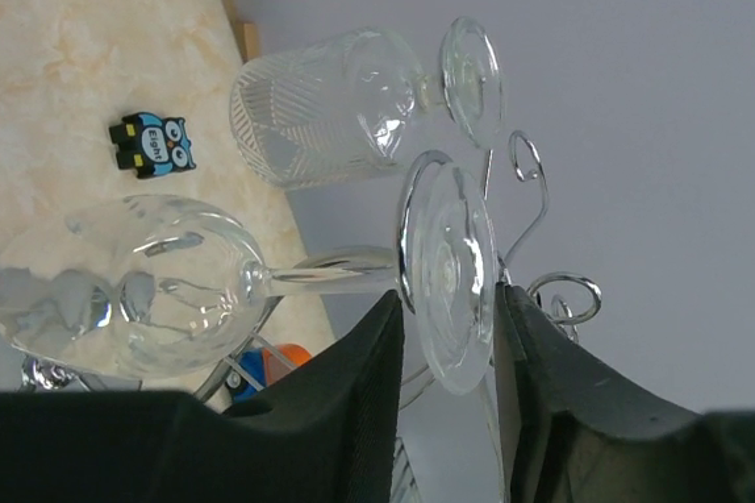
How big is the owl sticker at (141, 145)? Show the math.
Physical size ≈ 6.1 cm
Endpoints: (117, 151), (187, 136)
Size in the image = √((187 - 117)² + (151 - 136)²) = 72 px
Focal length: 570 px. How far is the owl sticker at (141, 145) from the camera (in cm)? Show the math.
Distance from the camera = focal length × physical size / size in the image = 570 × 6.1 / 72 = 48.3 cm
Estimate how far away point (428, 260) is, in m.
0.152
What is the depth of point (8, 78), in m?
0.389
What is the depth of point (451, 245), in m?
0.161
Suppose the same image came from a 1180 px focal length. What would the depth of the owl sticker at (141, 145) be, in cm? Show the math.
Distance from the camera = focal length × physical size / size in the image = 1180 × 6.1 / 72 = 100.0 cm
